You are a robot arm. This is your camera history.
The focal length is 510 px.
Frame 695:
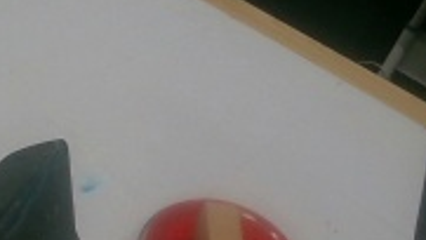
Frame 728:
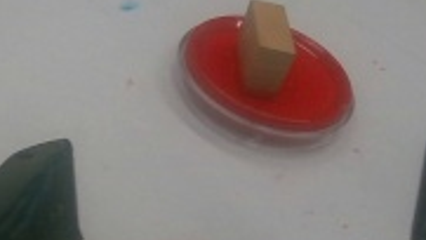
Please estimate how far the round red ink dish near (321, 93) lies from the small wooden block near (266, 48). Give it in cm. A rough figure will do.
4
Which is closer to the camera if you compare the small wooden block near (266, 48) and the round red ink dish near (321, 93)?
small wooden block
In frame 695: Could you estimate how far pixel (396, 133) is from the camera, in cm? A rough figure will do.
41
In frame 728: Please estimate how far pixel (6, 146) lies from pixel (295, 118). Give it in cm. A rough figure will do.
11
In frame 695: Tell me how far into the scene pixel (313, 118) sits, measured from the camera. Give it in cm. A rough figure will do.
38
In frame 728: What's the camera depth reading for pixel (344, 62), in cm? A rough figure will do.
28
